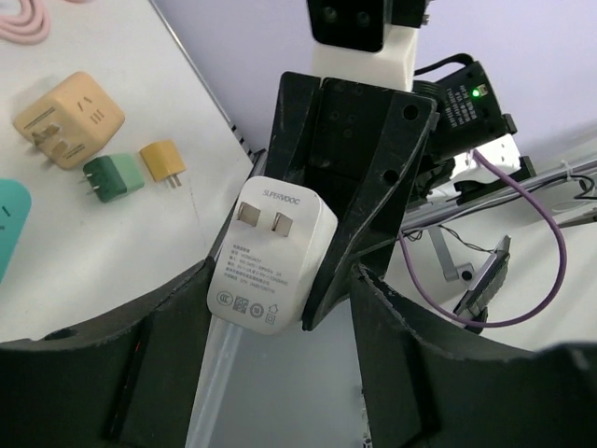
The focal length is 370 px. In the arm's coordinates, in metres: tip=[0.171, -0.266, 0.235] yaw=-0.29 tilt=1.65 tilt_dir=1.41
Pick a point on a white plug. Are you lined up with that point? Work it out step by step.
White plug: at (278, 237)
Where the gripper would land, going straight down: (282, 269)
Offset right in the image ≈ -0.022 m
Offset up in the image ≈ -0.008 m (measured in the arm's xy plane; from this camera angle, the point appears above the landing spot)
Image right, in the arm's axes = (cos(yaw), sin(yaw)) = (cos(-0.29), sin(-0.29)) = (0.958, -0.286)
Image up, in the arm's axes = (-sin(yaw), cos(yaw)) = (0.286, 0.958)
Move = offset right * image right + offset up * image up = -0.022 * (0.958, -0.286) + (-0.008) * (0.286, 0.958) = (-0.023, -0.001) m
Target = tip + move = (0.171, -0.266) + (-0.023, -0.001) = (0.148, -0.267) m
Length of the move = sqrt((-0.023)^2 + (-0.001)^2) = 0.023 m
Lined up (within 0.02 m)? 0.023 >= 0.02, so no
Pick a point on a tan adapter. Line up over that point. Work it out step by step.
Tan adapter: at (76, 119)
Where the gripper would land, going straight down: (282, 269)
Offset right in the image ≈ -0.076 m
Offset up in the image ≈ 0.182 m
Image right, in the arm's axes = (cos(yaw), sin(yaw)) = (cos(-0.29), sin(-0.29)) = (0.958, -0.286)
Image up, in the arm's axes = (-sin(yaw), cos(yaw)) = (0.286, 0.958)
Move = offset right * image right + offset up * image up = -0.076 * (0.958, -0.286) + 0.182 * (0.286, 0.958) = (-0.021, 0.196) m
Target = tip + move = (0.171, -0.266) + (-0.021, 0.196) = (0.150, -0.070) m
Length of the move = sqrt((-0.021)^2 + 0.196^2) = 0.197 m
Lined up to begin with (within 0.02 m)? 0.197 >= 0.02, so no
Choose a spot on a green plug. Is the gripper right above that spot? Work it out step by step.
Green plug: at (113, 175)
Where the gripper would land, going straight down: (282, 269)
Offset right in the image ≈ -0.018 m
Offset up in the image ≈ 0.195 m
Image right, in the arm's axes = (cos(yaw), sin(yaw)) = (cos(-0.29), sin(-0.29)) = (0.958, -0.286)
Image up, in the arm's axes = (-sin(yaw), cos(yaw)) = (0.286, 0.958)
Move = offset right * image right + offset up * image up = -0.018 * (0.958, -0.286) + 0.195 * (0.286, 0.958) = (0.039, 0.192) m
Target = tip + move = (0.171, -0.266) + (0.039, 0.192) = (0.210, -0.074) m
Length of the move = sqrt(0.039^2 + 0.192^2) = 0.196 m
Lined up (within 0.02 m)? 0.196 >= 0.02, so no
